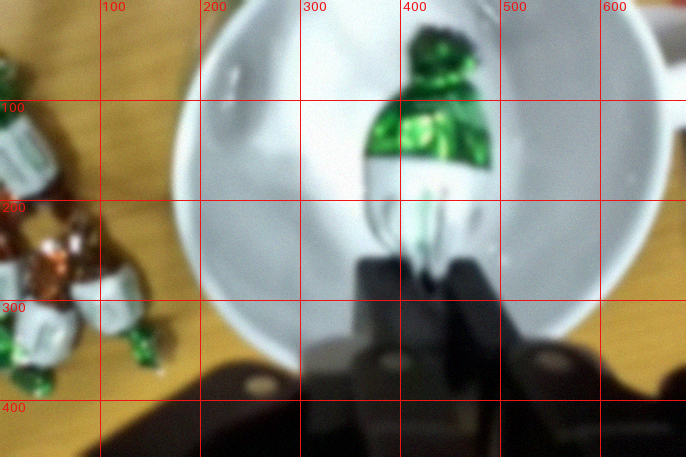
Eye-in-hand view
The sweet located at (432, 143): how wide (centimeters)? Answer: I'd put it at 2.4 cm.
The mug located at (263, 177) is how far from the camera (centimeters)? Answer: Estimated at 27.1 cm.
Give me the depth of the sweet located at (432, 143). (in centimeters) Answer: Depth: 17.5 cm.
